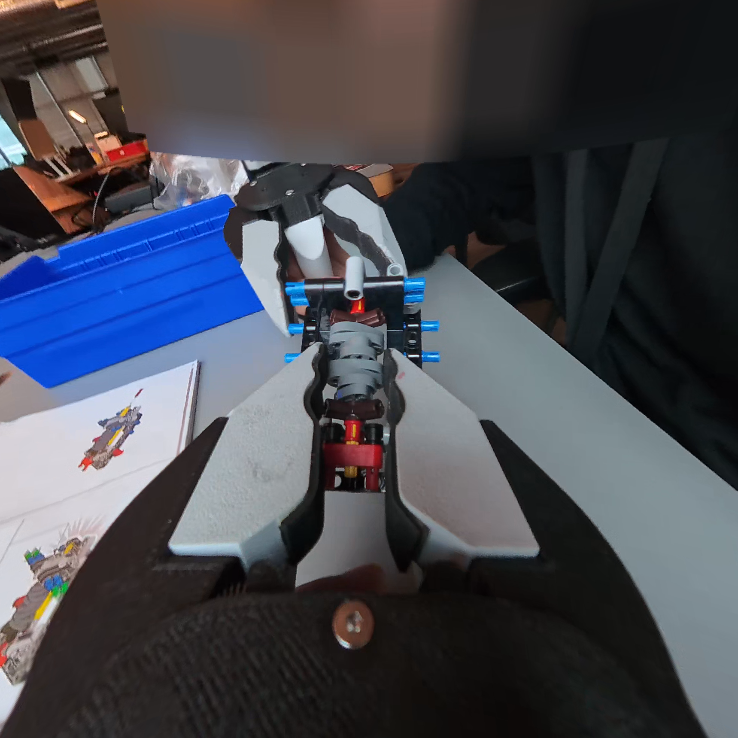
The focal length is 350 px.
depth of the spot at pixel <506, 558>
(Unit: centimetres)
6.2 centimetres.
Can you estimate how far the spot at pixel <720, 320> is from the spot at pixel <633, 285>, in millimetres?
51 millimetres.
